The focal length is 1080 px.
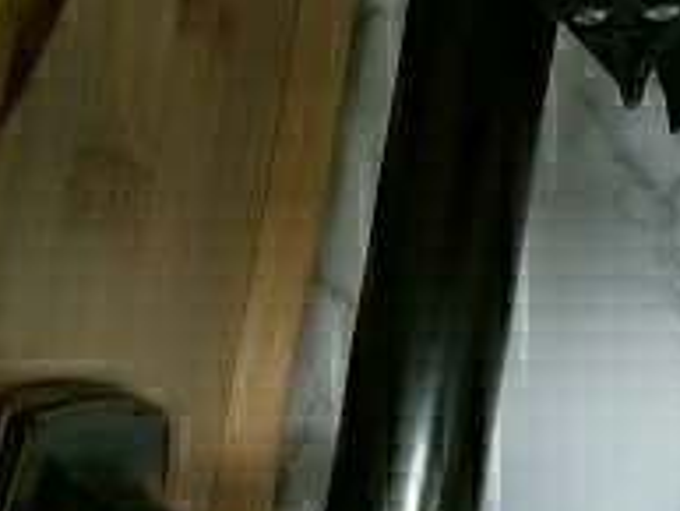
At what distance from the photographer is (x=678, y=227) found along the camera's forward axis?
0.701 ft

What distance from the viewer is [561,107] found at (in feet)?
0.733

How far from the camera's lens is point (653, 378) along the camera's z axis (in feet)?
0.689

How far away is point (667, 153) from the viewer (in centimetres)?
21.7

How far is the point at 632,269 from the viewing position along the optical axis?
21.4 centimetres

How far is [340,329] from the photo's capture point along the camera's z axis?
20.8 cm

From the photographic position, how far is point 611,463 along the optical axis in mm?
209

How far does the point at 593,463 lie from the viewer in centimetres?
21.0

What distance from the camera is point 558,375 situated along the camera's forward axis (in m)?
0.214
